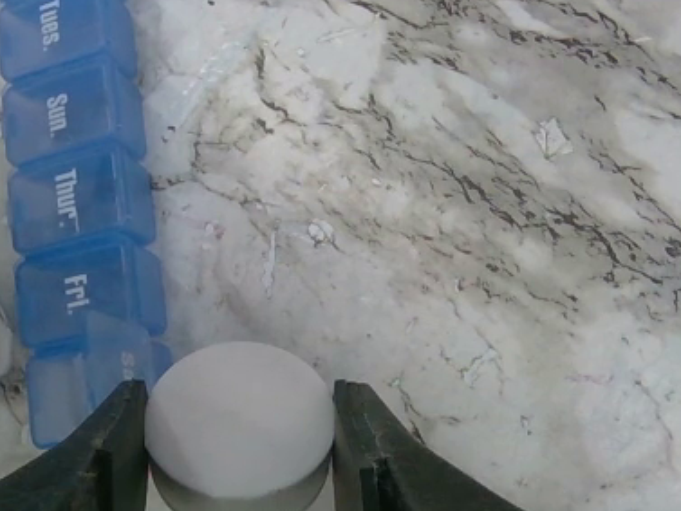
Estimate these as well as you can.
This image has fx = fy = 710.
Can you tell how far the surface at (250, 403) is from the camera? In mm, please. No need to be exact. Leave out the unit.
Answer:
137
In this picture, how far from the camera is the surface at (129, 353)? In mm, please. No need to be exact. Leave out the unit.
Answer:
192
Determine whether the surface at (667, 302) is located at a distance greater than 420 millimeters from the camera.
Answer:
no
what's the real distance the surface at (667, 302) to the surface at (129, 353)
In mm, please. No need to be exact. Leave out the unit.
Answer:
142
